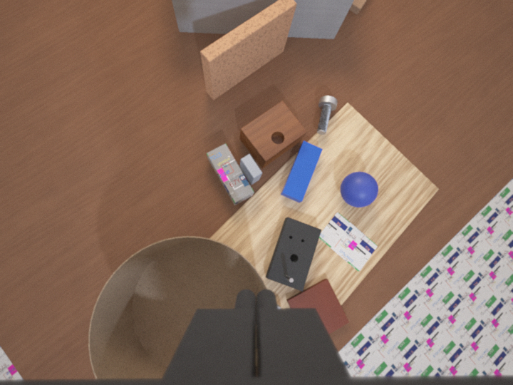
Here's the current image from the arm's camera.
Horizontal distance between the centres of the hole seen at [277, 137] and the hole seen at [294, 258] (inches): 7.2 inches
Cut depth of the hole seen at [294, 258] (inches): 0.8 inches
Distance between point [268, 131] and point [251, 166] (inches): 2.5 inches
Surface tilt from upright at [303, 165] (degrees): 90°
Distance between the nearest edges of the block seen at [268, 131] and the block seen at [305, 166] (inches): 0.2 inches
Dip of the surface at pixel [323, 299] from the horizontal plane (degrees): 0°
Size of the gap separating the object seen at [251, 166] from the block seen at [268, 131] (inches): 0.6 inches
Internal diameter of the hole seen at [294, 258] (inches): 0.5 inches
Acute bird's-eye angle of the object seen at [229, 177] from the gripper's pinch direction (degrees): 60°
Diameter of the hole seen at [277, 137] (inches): 0.8 inches
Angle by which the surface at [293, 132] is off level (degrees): 0°
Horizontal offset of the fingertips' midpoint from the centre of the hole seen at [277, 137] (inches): 7.7 inches
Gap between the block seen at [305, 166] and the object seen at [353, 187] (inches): 1.9 inches
